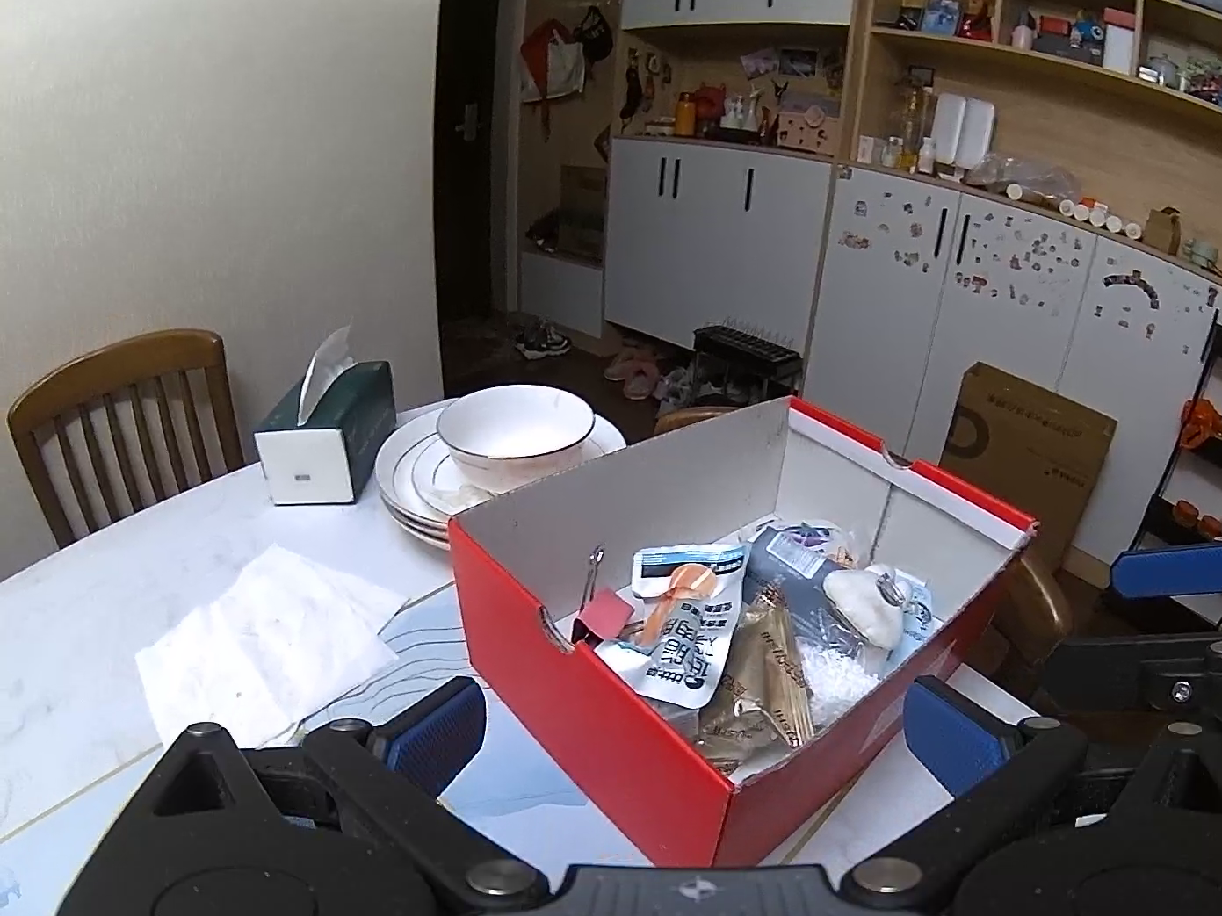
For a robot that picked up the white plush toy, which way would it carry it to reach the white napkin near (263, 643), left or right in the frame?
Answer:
left
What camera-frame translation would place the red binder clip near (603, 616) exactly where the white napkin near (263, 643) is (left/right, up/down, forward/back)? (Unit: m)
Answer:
left: 0.236 m, down: 0.026 m and back: 0.013 m
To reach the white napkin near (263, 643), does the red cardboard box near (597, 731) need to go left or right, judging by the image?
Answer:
left
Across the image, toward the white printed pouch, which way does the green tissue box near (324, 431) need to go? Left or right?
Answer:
right
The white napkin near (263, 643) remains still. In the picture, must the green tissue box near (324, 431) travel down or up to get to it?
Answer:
down
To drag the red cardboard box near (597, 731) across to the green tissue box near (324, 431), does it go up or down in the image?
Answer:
up
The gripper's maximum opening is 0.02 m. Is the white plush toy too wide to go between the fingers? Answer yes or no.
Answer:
yes
